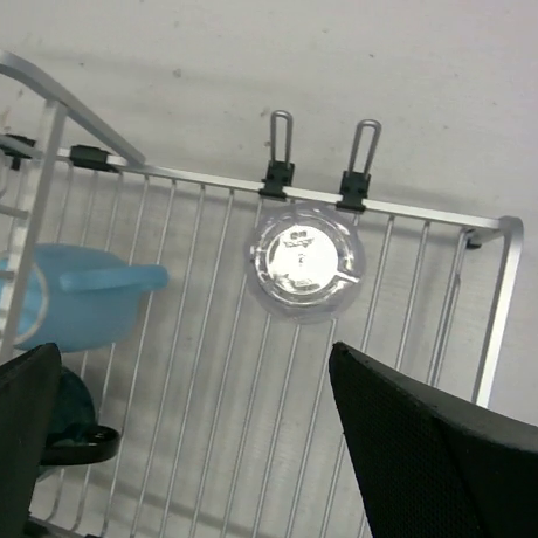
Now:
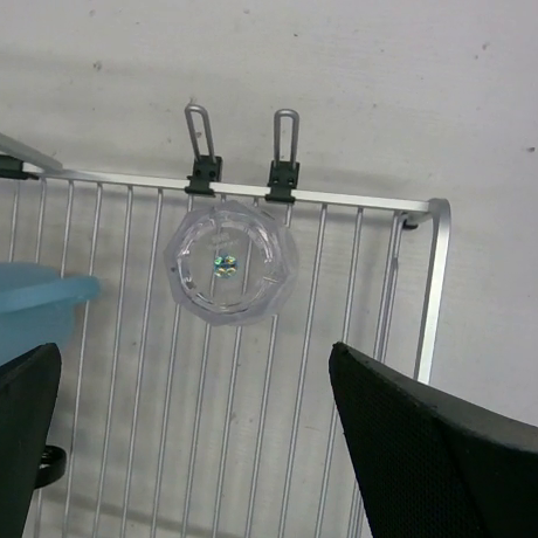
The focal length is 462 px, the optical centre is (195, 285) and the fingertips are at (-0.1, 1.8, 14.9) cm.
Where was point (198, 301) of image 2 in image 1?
[272, 293]
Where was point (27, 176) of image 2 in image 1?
[109, 168]
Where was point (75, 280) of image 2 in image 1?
[144, 268]
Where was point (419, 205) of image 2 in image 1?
[489, 222]
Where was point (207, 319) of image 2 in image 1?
[276, 314]
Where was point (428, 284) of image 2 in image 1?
[495, 302]
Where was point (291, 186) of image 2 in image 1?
[362, 196]
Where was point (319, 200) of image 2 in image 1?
[389, 211]
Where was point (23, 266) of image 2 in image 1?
[95, 252]
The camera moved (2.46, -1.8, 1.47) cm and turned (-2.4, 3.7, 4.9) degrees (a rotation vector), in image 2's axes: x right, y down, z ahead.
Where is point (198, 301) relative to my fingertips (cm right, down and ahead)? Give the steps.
In image 1: (272, 293)
Lens distortion: small
Corrected for the turn = (272, 293) rotated by (2.4, -3.7, -4.9) degrees = (241, 268)
Disparity in x = 241 - 198 = 43 px
Pixels from centre = 241 - 195 = 46 px
Depth = (focal length × move right - pixels from centre × move ahead) / disparity = (462 × 2.46 - 46 × 1.47) / 43 = (1136.52 - 67.62) / 43 = 1068.9 / 43 = 24.9 cm
Right of the camera = (x - centre x) × depth / focal length = (198 - 195) × 24.9 / 462 = 0.2 cm
Down from the camera = (y - centre y) × depth / focal length = (301 - 285) × 24.9 / 462 = 0.9 cm
Offset = (right, down, depth) - fingertips = (0.2, 0.9, 24.9) - (-0.1, 1.8, 14.9) = (0.3, -0.9, 10.0) cm
Between the fingers? no
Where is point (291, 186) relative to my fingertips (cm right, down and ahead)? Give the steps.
In image 1: (362, 196)
Lens distortion: small
Corrected for the turn = (362, 196) rotated by (2.4, -3.7, -4.9) degrees = (322, 165)
Disparity in x = 322 - 291 = 31 px
Pixels from centre = 322 - 195 = 127 px
Depth = (focal length × move right - pixels from centre × move ahead) / disparity = (462 × 2.46 - 127 × 1.47) / 31 = (1136.52 - 186.69) / 31 = 949.83 / 31 = 30.6 cm
Right of the camera = (x - centre x) × depth / focal length = (291 - 195) × 30.6 / 462 = 6.4 cm
Down from the camera = (y - centre y) × depth / focal length = (186 - 285) × 30.6 / 462 = -6.6 cm
Offset = (right, down, depth) - fingertips = (6.4, -6.6, 30.6) - (-0.1, 1.8, 14.9) = (6.5, -8.4, 15.7) cm
Between the fingers? no
